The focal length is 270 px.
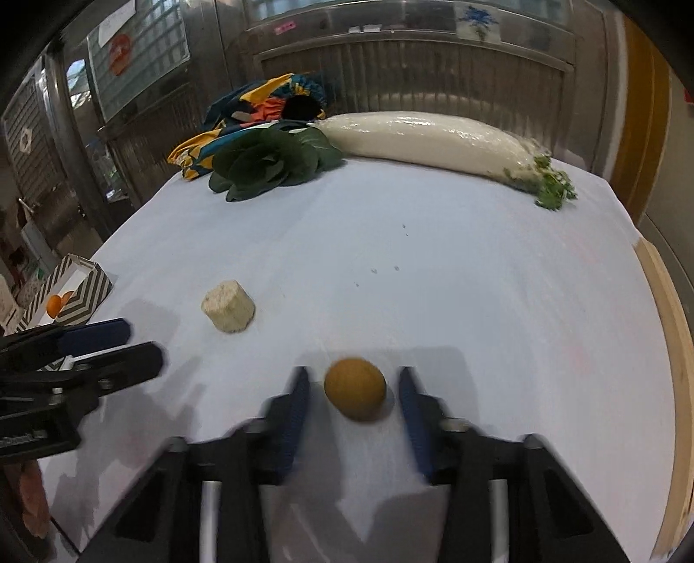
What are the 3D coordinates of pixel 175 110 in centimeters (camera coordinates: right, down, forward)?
(-50.4, -57.5, 48.9)

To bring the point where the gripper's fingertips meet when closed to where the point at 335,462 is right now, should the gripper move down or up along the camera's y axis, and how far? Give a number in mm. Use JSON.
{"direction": "down", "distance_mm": 33}

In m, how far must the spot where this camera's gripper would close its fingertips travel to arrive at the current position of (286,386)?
0.03

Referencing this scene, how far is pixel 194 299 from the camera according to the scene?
184 millimetres

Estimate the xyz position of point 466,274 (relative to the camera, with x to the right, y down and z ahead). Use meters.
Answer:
(0.079, -0.022, 0.168)

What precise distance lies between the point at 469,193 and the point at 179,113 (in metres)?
0.80

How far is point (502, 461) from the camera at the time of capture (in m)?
0.06

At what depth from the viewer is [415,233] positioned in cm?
20.1

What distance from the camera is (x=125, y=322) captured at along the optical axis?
5.39 inches

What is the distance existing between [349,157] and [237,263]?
224 millimetres

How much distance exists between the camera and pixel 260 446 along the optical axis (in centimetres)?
7.1

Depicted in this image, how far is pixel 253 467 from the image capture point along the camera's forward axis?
6.2cm

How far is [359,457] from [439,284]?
0.374 ft

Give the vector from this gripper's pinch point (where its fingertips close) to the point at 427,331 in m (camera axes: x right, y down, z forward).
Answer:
(0.042, -0.024, 0.015)

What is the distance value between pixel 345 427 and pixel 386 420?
0.77 inches

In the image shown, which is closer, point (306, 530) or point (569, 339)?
point (306, 530)

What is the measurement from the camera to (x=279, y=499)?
9.6 cm

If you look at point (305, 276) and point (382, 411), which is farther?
point (305, 276)

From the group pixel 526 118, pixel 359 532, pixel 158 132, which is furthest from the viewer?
pixel 158 132

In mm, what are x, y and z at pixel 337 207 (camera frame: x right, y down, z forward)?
(-11, -93, 237)

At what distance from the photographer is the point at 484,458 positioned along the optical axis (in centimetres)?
6.0

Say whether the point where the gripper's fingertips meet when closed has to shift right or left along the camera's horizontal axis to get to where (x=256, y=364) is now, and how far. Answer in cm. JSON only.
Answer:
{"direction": "left", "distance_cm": 5.4}

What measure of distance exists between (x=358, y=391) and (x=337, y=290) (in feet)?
0.27

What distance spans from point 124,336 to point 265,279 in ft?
0.38

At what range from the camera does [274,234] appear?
0.22 meters

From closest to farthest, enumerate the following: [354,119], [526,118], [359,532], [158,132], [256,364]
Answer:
[359,532] → [256,364] → [354,119] → [526,118] → [158,132]

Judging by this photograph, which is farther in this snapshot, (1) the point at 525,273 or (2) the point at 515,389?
(1) the point at 525,273
